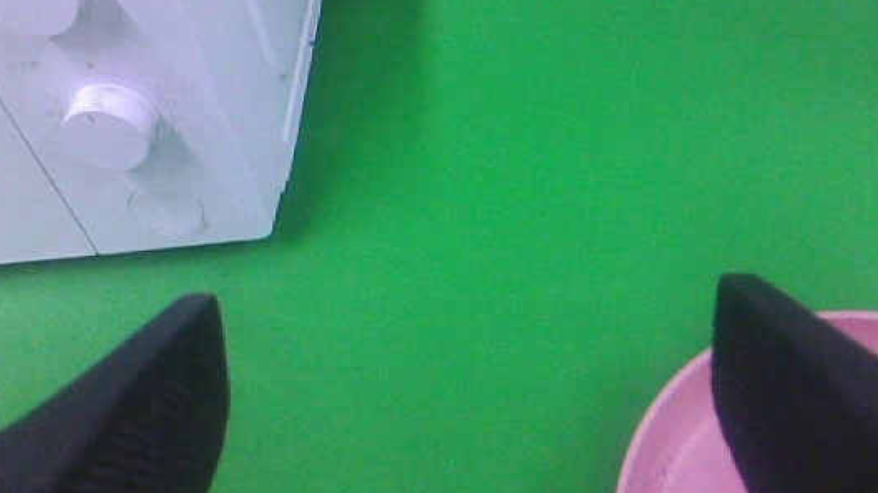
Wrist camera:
the pink plate at 697,472 lateral displacement from the fingertips: Right by 3.8 inches.
the pink plate at 697,472 distance from viewpoint: 12.8 inches.
Hand cam up/down from the tool axis for the pink plate at 697,472: Down.
